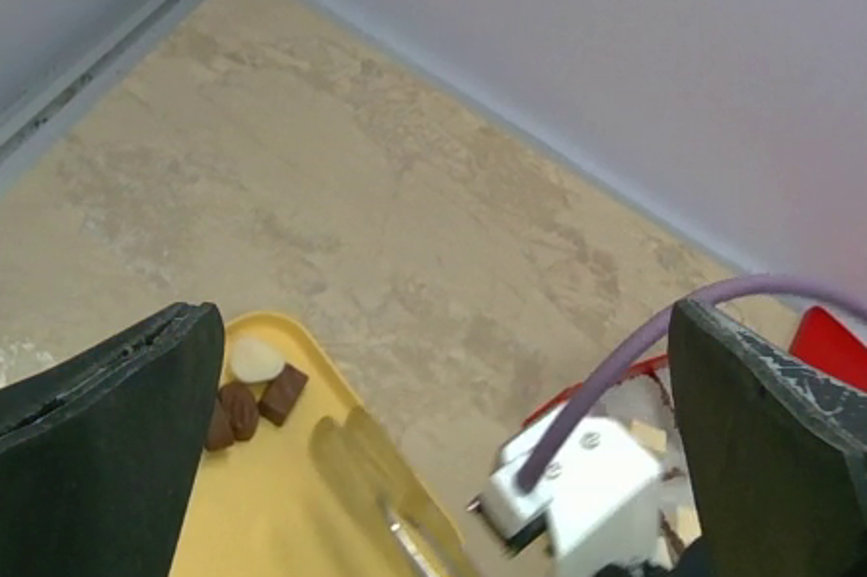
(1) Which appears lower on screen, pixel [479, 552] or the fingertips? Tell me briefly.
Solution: In the 2D image, pixel [479, 552] appears lower than the fingertips.
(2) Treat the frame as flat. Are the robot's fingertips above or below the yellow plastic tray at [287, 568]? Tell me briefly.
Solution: The robot's fingertips appear above the yellow plastic tray at [287, 568] in the frame.
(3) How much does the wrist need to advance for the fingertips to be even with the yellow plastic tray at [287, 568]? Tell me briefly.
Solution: Approx. 7.5 centimetres.
